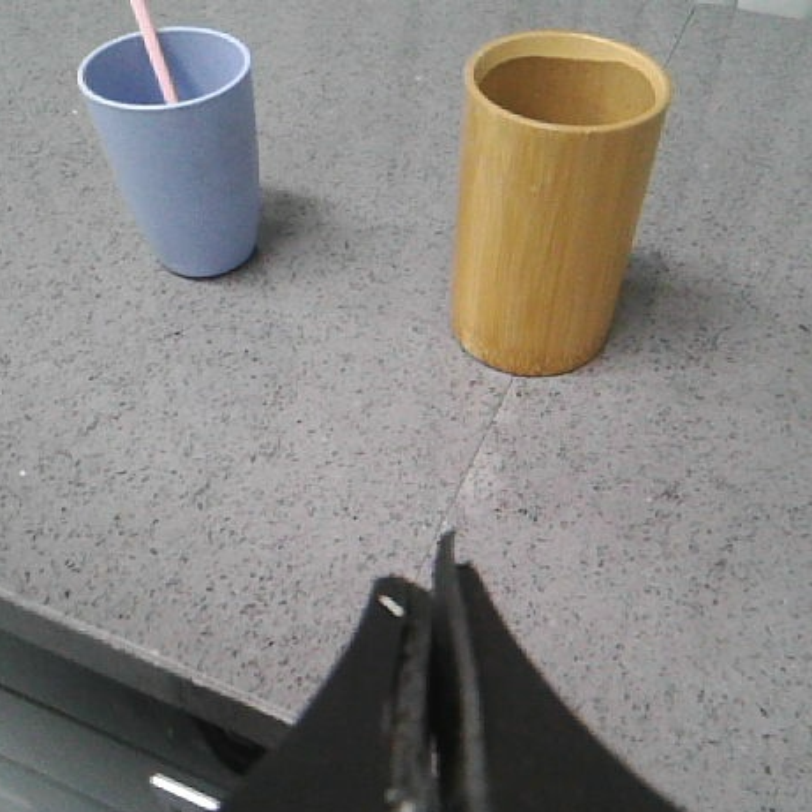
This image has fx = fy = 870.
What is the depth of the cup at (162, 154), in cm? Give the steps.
Actual size ≈ 6.9 cm
Edges: (109, 160), (256, 145)
Size in pixels = sqrt((256 - 109)^2 + (160 - 145)^2) = 148 px
Distance from the camera = focal length * actual size / size in pixels = 870 * 6.9 / 148 = 40.6 cm
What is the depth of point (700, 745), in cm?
29.9
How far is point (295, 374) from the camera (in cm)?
41.9
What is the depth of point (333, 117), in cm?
58.4
